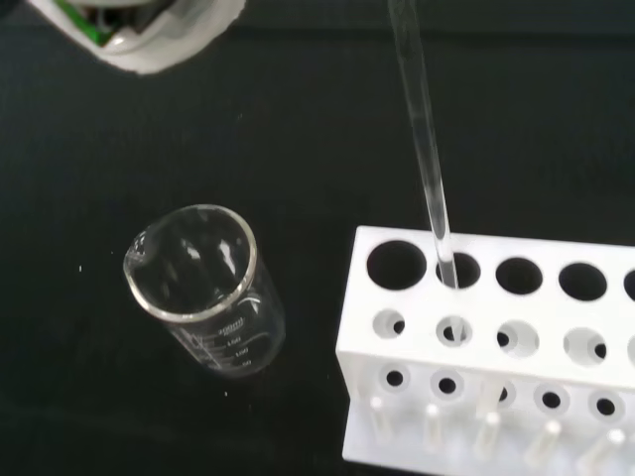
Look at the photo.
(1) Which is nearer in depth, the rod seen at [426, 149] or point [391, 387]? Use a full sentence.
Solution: Between the rod seen at [426, 149] and point [391, 387], the one more in the foreground is the rod seen at [426, 149].
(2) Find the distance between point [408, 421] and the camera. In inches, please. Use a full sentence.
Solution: Seen from the camera, point [408, 421] lies at a depth of 13.3 inches.
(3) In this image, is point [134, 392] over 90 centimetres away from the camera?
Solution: No
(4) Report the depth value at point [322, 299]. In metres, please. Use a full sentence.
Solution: The distance between the lens and point [322, 299] is 0.394 metres.
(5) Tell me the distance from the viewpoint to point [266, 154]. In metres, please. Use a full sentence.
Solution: The distance from the camera to point [266, 154] is 0.465 metres.
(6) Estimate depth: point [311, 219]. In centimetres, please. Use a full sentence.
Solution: Measured from the camera, point [311, 219] is 42.8 centimetres away.
